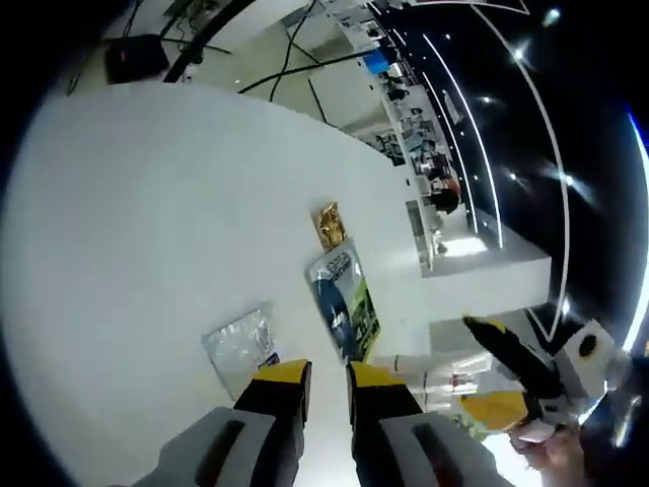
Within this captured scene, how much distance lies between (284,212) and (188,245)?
0.096m

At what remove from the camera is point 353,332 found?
0.254 meters

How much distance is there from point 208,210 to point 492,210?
5.466m

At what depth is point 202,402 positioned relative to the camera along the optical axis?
0.285ft

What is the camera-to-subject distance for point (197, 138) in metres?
0.108

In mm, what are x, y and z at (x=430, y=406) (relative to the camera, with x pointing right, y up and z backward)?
(153, -219, -253)

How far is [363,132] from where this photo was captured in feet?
9.020

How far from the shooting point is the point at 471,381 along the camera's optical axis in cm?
25.8

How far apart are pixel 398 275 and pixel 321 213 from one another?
33.6 centimetres

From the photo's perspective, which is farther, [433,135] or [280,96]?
[433,135]

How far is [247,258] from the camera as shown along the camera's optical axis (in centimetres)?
14.1

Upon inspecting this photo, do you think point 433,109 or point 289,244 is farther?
point 433,109

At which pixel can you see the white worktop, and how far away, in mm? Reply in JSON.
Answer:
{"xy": [152, 223], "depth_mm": 83}

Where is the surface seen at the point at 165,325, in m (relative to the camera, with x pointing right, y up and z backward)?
(-0.085, -0.031, -0.083)

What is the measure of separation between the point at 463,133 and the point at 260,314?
19.119 feet

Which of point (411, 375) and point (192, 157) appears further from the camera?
point (411, 375)

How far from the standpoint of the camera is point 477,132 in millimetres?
3236

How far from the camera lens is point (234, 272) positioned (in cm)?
12.9
